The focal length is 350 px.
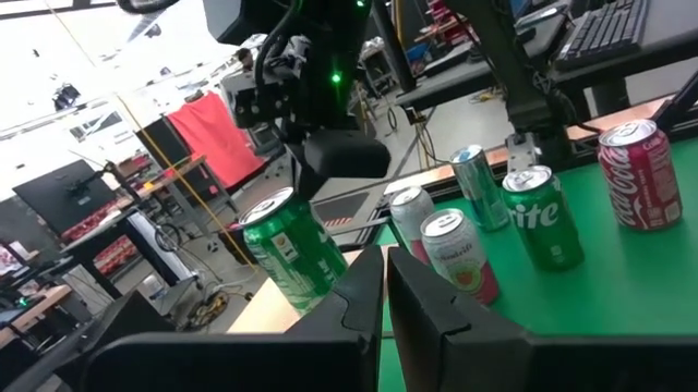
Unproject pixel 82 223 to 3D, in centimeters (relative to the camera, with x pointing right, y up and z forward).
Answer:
(-201.2, -18.3, 260.7)

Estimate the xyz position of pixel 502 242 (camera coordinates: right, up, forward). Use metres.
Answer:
(0.227, -0.065, 0.532)

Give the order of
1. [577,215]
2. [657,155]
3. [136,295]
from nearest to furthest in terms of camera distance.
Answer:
[657,155], [577,215], [136,295]

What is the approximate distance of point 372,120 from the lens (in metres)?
5.167

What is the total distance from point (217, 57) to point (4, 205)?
123.78 inches

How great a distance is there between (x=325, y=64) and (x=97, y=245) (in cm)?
320.9

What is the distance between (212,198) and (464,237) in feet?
14.719

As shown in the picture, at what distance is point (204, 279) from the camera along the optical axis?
132.23 inches

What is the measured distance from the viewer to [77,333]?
82.29 inches

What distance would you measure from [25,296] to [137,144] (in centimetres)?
301.1

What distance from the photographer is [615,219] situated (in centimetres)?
46.0

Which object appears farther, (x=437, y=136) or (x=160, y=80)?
(x=160, y=80)

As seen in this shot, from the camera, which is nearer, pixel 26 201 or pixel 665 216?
pixel 665 216

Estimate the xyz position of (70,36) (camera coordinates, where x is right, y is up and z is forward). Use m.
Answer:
(-3.471, 2.009, 4.305)

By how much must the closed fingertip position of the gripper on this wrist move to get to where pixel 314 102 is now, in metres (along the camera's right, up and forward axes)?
(-0.042, 0.100, 0.188)

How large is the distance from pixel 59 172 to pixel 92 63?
2692 millimetres

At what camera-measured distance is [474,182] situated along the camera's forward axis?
21.21 inches

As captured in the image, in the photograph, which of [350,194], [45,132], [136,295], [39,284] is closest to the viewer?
[136,295]

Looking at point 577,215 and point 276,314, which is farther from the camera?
point 577,215

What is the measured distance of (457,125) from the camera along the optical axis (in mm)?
3591

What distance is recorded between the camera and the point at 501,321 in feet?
0.203

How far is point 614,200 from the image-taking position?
1.406ft

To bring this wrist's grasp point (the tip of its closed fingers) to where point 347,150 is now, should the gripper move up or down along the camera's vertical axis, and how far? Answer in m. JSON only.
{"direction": "up", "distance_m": 0.054}

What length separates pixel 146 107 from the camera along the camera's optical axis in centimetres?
481.9

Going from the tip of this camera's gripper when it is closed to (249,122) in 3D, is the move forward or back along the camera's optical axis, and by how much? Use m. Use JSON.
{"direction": "forward", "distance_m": 0.171}

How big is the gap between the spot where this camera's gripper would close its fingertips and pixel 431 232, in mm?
326

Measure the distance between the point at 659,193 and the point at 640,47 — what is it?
551 millimetres
